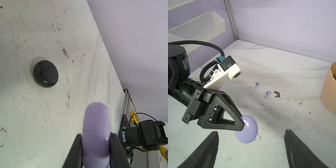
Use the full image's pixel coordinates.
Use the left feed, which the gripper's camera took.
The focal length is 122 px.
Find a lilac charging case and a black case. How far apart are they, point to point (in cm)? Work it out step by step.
Lilac charging case: at (96, 139), depth ≈ 8.0 cm
Black case: at (45, 74), depth ≈ 21.9 cm
Difference across the image ≈ 10.0 cm
Depth difference = 21.9 - 8.0 = 13.9 cm
Straight-line distance = sqrt(difference across the image^2 + depth difference^2) = sqrt(10.0^2 + 13.9^2) = 17.1 cm
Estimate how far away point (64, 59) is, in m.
0.312
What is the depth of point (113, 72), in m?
0.623
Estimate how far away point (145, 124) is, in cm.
43.3
